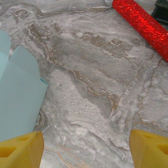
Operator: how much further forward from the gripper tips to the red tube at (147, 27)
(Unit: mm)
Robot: 230 millimeters in the pointing direction.
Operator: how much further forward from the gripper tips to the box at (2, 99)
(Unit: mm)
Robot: 103 millimeters in the pointing direction.
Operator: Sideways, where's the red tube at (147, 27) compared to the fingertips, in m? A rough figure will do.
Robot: Just about 0.12 meters right.
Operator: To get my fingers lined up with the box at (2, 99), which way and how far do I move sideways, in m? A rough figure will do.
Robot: About 0.12 meters left, I think.
